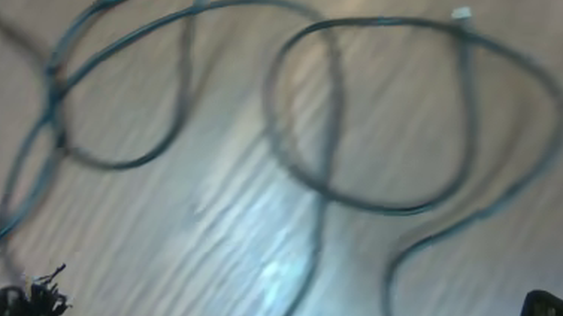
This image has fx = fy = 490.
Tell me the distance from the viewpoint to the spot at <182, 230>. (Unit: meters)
0.334 m
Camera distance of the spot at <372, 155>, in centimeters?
31.7 cm
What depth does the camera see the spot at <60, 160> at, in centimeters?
35.4 cm
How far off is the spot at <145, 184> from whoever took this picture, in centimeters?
34.1 cm
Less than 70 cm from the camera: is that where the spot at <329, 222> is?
Yes
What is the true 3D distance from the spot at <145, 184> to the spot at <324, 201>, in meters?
0.126 m
